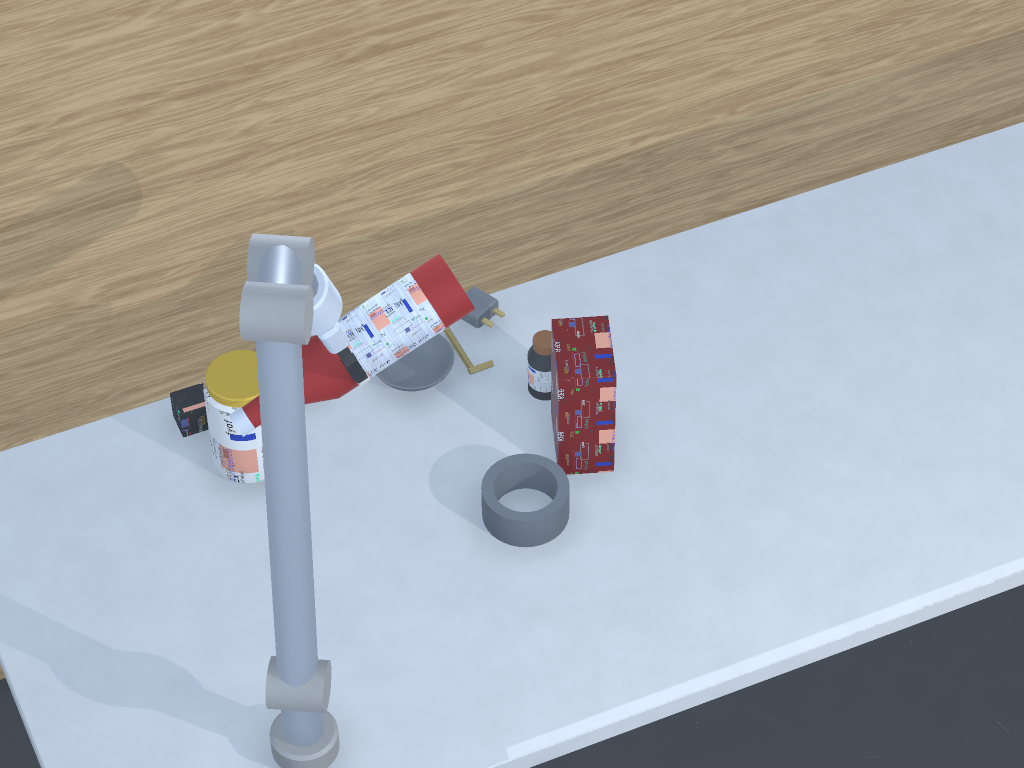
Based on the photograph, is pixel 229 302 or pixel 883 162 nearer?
pixel 229 302

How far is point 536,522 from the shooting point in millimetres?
3311

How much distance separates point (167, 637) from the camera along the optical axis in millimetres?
3259

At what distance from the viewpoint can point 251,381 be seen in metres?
3.32

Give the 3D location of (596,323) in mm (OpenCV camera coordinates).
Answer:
(99, -71, 3347)

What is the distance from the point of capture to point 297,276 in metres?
2.86

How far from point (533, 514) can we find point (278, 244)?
1.725 ft

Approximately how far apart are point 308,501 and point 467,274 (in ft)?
4.11

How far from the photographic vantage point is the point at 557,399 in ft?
10.93

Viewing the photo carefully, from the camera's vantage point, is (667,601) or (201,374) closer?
(667,601)

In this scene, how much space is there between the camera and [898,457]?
11.251 ft

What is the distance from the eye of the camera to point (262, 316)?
2715 mm

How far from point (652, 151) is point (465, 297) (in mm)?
929

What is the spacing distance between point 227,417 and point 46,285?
56.1cm

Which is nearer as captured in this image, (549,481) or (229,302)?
(549,481)

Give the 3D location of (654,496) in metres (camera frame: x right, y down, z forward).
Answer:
(0.170, 0.134, 3.392)

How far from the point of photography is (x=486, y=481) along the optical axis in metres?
3.35

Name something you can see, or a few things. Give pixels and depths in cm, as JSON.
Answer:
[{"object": "hex key", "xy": [464, 356], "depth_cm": 353.6}, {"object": "box", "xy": [583, 394], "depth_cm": 331.0}]
